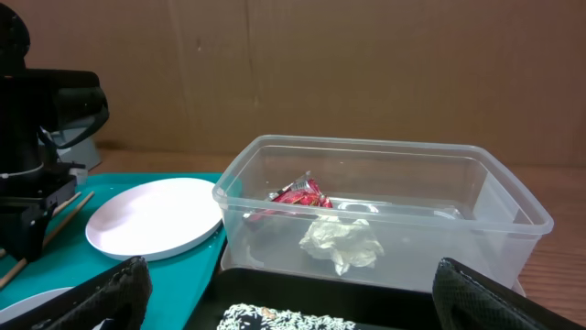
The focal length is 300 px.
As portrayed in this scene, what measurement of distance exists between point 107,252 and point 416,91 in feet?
1.78

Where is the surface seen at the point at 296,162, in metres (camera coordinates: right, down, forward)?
(0.009, -0.002, 0.454)

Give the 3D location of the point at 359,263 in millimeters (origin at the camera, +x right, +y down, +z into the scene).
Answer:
(70, 102, 302)

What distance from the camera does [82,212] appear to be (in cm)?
45.6

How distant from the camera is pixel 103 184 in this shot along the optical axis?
535 mm

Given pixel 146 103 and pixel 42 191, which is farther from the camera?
pixel 146 103

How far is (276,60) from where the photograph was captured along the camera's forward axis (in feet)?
1.83

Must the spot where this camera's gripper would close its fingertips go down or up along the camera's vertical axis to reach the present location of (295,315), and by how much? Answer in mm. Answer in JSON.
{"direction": "down", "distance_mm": 109}

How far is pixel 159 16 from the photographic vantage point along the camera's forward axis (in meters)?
0.55

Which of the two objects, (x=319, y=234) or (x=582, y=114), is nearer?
(x=319, y=234)

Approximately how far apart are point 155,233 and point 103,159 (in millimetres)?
357

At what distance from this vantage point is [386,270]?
302 mm

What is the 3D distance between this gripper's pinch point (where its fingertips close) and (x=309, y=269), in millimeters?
240

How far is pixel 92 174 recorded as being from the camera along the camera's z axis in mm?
587

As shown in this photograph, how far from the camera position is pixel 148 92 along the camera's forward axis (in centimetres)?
62.6

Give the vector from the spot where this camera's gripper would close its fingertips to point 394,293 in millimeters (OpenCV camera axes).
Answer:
(90, 77, 160)

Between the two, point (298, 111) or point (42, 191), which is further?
point (298, 111)

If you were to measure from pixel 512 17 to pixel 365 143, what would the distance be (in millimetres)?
325

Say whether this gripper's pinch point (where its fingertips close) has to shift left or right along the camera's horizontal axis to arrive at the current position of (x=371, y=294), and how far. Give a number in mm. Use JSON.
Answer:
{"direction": "right", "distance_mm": 72}

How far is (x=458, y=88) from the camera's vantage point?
53.2cm

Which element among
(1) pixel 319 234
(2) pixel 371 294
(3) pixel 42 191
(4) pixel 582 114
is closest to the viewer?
(2) pixel 371 294

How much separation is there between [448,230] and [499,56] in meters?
0.40

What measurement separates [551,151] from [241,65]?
61.1 cm

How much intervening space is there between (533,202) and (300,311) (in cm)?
23.6

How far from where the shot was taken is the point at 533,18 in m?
0.47

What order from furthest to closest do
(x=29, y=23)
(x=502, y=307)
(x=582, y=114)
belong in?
1. (x=29, y=23)
2. (x=582, y=114)
3. (x=502, y=307)

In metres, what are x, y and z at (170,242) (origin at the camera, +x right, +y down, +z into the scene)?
(-0.152, 0.100, 0.377)
